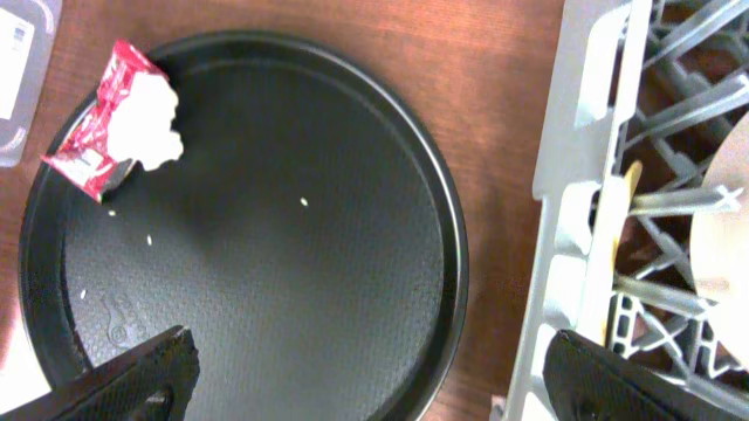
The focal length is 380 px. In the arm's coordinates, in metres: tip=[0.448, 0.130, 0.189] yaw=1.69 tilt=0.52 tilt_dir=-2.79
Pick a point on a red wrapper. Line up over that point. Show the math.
Red wrapper: at (82, 159)
Going straight down, the gripper lands at: (405, 275)
Error right in the picture ≈ -0.261 m
Error up in the picture ≈ 0.089 m
Picture right, in the arm's axes = (cos(yaw), sin(yaw)) = (cos(1.69), sin(1.69)) = (-0.119, 0.993)
Picture up, in the arm's axes = (-sin(yaw), cos(yaw)) = (-0.993, -0.119)
Move = error right * picture right + error up * picture up = -0.261 * (-0.119, 0.993) + 0.089 * (-0.993, -0.119) = (-0.057, -0.270) m
Target = tip + move = (0.448, 0.130) + (-0.057, -0.270) = (0.391, -0.140) m
Distance to move = sqrt((-0.057)^2 + (-0.270)^2) = 0.276 m
Lined up to begin with (within 0.02 m)? 0.276 >= 0.02, so no
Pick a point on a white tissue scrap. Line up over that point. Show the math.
White tissue scrap: at (144, 140)
Going straight down, the gripper lands at: (405, 275)
Error right in the picture ≈ -0.198 m
Error up in the picture ≈ 0.100 m
Picture right, in the arm's axes = (cos(yaw), sin(yaw)) = (cos(1.69), sin(1.69)) = (-0.119, 0.993)
Picture up, in the arm's axes = (-sin(yaw), cos(yaw)) = (-0.993, -0.119)
Move = error right * picture right + error up * picture up = -0.198 * (-0.119, 0.993) + 0.100 * (-0.993, -0.119) = (-0.076, -0.209) m
Target = tip + move = (0.448, 0.130) + (-0.076, -0.209) = (0.372, -0.079) m
Distance to move = sqrt((-0.076)^2 + (-0.209)^2) = 0.222 m
Lined up to begin with (within 0.02 m)? 0.222 >= 0.02, so no
